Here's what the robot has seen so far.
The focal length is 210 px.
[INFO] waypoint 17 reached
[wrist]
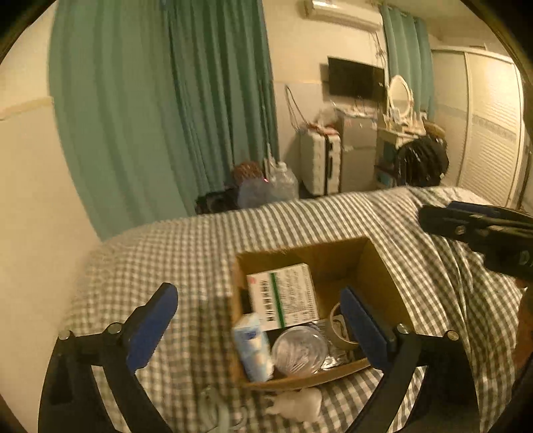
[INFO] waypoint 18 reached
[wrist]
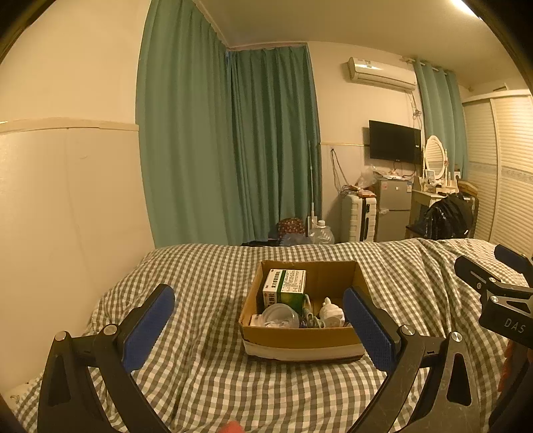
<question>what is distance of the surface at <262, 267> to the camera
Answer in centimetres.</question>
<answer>44.1cm.</answer>
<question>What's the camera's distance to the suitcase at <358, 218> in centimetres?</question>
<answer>175.9cm.</answer>
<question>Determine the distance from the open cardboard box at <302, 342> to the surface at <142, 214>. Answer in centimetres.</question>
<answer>68.8cm.</answer>
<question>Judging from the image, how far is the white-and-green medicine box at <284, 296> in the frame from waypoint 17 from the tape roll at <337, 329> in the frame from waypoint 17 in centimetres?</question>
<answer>11.9cm.</answer>
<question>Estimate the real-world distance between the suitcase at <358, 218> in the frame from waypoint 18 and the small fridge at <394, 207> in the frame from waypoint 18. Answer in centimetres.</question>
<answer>41.8cm.</answer>
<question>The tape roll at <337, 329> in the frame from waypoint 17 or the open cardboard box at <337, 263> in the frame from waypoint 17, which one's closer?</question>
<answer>The tape roll.</answer>
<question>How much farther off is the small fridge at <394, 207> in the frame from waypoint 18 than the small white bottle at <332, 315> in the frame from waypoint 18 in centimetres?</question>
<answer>138.1cm.</answer>
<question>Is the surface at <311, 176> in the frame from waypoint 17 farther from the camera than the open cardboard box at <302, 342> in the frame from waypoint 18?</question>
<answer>Yes.</answer>
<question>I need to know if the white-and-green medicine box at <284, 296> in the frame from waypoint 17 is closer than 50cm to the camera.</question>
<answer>Yes.</answer>
